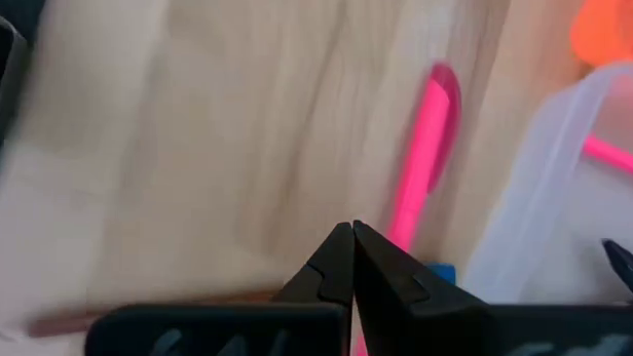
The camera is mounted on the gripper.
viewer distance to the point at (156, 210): 13.0cm
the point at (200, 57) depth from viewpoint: 13.2cm
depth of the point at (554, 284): 14.0cm
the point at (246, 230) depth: 13.3cm
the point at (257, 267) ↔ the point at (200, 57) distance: 8.6cm
